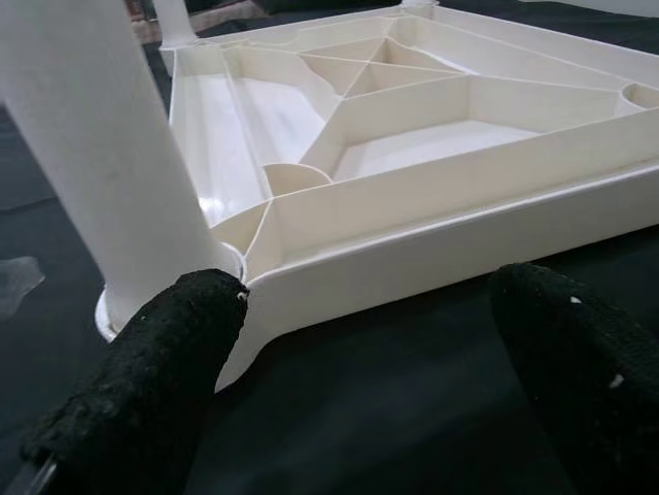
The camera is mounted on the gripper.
the spot at (491, 168) depth (from camera):
21.5 centimetres
true distance the spot at (213, 124) to the spot at (368, 407):
27.3 centimetres
measured depth of the spot at (168, 321):
7.2 centimetres
the spot at (213, 124) distance to camera:
34.6 centimetres
the spot at (217, 275) depth value:
9.5 centimetres
depth order the spot at (368, 407) vs the spot at (596, 197) - farther:
The spot at (596, 197)
the spot at (26, 33) depth:
9.7 centimetres
